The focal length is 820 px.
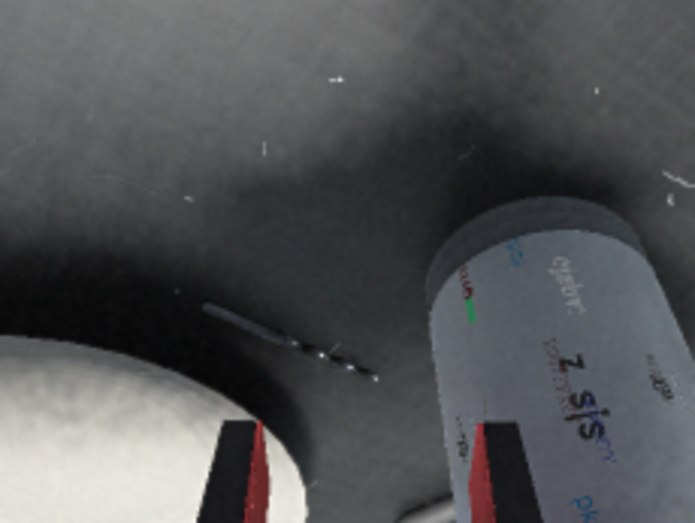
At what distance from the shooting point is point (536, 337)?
195 millimetres

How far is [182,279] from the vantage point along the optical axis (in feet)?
0.816

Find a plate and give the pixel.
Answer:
(13, 473)

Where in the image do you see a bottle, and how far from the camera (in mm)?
(633, 497), 160 mm

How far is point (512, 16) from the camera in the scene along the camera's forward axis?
0.194m

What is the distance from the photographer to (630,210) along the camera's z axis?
0.235 m
